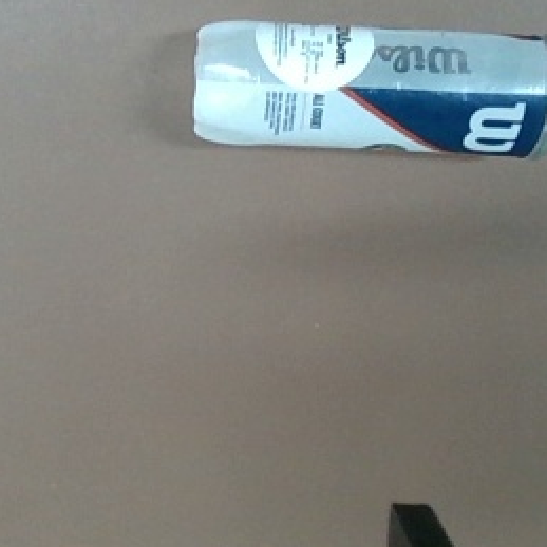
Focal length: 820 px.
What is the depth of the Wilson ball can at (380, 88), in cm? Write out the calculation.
Real size ≈ 7.1 cm
Opposite edges: (378, 148), (383, 28)
Size in the image = sqrt((383 - 378)^2 + (148 - 28)^2) = 120 px
Depth = focal length * real size / size in the image = 820 * 7.1 / 120 = 48.5 cm
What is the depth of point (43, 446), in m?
0.618
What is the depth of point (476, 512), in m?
0.624
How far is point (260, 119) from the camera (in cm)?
48.2
